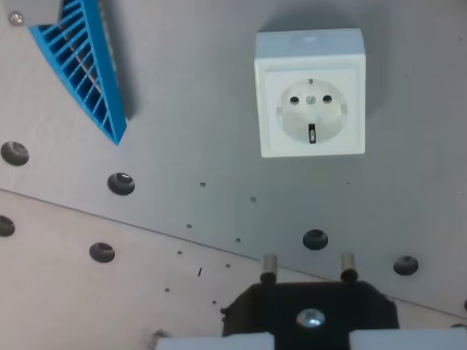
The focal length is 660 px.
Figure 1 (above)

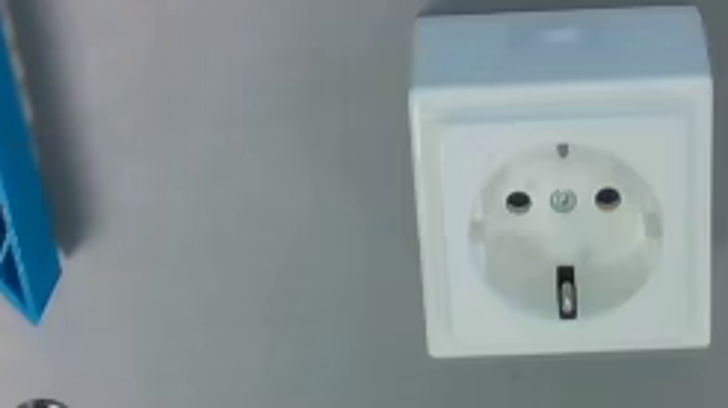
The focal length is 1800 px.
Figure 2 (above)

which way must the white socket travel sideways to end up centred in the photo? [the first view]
Left

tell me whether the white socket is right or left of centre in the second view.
Right

